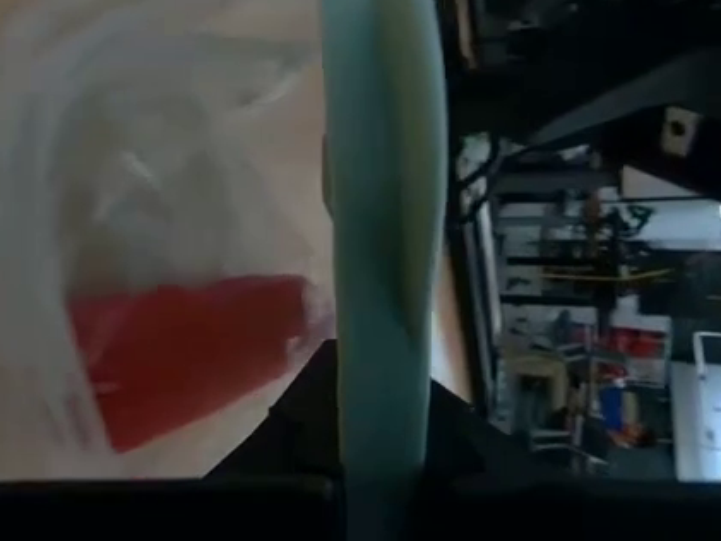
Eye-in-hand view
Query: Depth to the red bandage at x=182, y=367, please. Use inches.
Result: 7.1in
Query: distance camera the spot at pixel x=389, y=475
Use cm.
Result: 6.6cm
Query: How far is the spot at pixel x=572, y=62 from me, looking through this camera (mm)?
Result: 166mm
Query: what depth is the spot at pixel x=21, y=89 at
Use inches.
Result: 5.6in
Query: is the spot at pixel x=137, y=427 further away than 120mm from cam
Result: yes
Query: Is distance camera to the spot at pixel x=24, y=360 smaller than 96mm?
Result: no
